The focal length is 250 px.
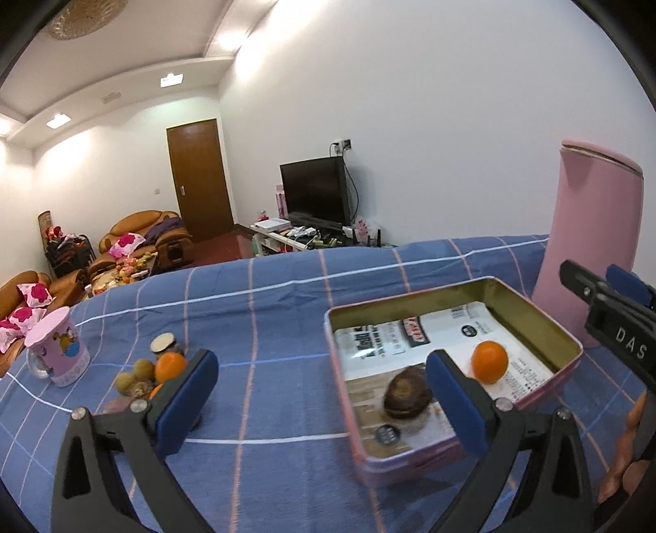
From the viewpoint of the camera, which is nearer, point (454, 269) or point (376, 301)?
point (376, 301)

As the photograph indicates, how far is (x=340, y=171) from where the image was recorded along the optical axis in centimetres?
140.9

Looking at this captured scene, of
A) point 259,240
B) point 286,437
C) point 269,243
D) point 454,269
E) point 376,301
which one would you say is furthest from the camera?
point 259,240

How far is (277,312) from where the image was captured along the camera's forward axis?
10.80 inches

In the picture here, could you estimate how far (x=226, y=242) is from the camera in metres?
3.682

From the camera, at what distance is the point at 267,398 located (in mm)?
196

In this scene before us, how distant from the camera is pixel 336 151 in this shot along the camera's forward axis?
1531mm

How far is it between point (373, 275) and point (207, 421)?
22.9 cm

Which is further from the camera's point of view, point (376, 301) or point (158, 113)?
point (158, 113)

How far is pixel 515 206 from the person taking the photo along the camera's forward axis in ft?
2.491

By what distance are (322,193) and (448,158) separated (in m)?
0.887

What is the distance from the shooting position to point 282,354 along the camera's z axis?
24.6 cm

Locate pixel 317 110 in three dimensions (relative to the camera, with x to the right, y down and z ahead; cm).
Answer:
(-2.5, -126.2, 155.5)

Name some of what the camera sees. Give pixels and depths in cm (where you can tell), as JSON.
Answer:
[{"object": "pink cup", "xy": [57, 352]}, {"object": "tin", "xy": [529, 308], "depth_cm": 18.4}, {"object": "blurred brown fruit", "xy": [405, 393], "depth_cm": 15.8}, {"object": "small jar", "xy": [165, 343], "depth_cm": 23.0}]

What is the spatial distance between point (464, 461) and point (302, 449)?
116 mm

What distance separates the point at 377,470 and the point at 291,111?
2.335m

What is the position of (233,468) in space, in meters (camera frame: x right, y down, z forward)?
(-0.062, 0.134, 0.134)

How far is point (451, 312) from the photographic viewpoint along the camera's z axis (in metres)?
0.255
